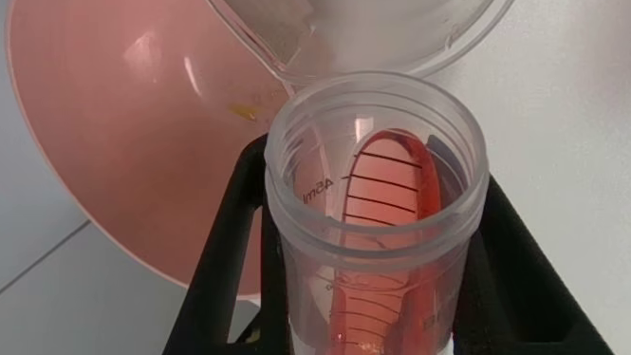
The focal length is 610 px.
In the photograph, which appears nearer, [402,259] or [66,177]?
[402,259]

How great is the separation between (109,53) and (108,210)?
71mm

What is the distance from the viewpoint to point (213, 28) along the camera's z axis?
271mm

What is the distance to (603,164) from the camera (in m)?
0.23

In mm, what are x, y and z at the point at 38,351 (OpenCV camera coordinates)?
(-205, 129, 450)

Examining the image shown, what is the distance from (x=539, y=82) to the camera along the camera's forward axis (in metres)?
0.23

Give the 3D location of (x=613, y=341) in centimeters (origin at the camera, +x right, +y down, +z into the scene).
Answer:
(13.3, 7.3, 27.3)

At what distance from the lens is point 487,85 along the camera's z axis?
0.24 m

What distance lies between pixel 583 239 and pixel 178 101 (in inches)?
7.53

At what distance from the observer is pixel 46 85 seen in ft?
0.86

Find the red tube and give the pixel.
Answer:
(372,258)

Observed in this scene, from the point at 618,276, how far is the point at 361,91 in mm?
190

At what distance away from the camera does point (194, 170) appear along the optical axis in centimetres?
30.0

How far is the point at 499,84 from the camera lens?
233 mm

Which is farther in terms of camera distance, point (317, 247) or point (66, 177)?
point (66, 177)

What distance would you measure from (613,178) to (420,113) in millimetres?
150

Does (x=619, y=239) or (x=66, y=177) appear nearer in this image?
(x=619, y=239)

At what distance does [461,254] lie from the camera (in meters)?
0.09
